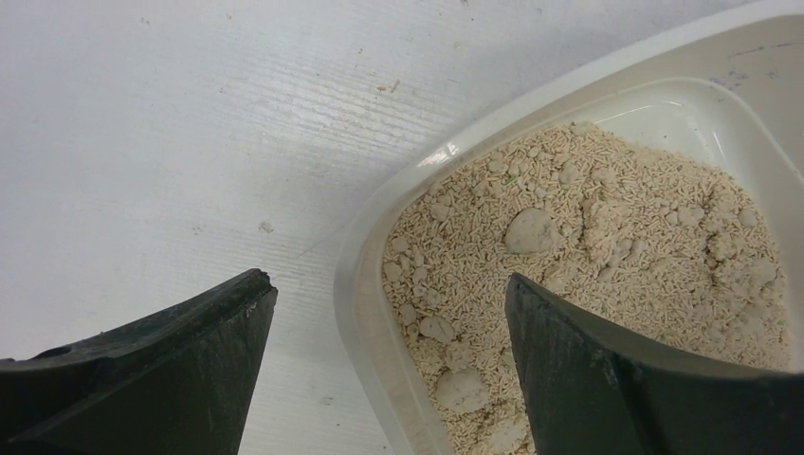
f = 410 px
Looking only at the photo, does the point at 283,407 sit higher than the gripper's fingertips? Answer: No.
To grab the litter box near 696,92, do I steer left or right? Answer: For the litter box near 696,92, it's right.
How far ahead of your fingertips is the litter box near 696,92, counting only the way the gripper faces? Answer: Estimated 13.7 cm.
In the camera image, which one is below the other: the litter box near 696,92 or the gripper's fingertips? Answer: In the camera image, the gripper's fingertips are below the litter box near 696,92.
